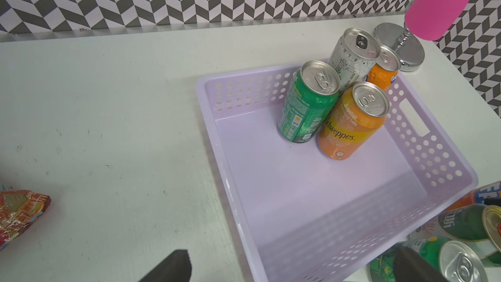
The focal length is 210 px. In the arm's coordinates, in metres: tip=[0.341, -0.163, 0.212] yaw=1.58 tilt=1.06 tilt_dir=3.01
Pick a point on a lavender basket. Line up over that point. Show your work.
Lavender basket: at (288, 191)
Going straight down, the gripper lands at: (250, 267)
Error right in the image ≈ 0.059 m
Error up in the image ≈ 0.093 m
Image right, in the arm's axes = (cos(yaw), sin(yaw)) = (cos(1.58), sin(1.58)) = (-0.009, 1.000)
Image up, in the arm's axes = (-sin(yaw), cos(yaw)) = (-1.000, -0.009)
Move = error right * image right + error up * image up = 0.059 * (-0.009, 1.000) + 0.093 * (-1.000, -0.009) = (-0.094, 0.058) m
New position = tip + move = (0.341, -0.163) + (-0.094, 0.058) = (0.247, -0.105) m
Length of the move = sqrt((-0.094)^2 + 0.058^2) = 0.110 m
Lined up before the move (within 0.02 m)? 0.110 >= 0.02, so no
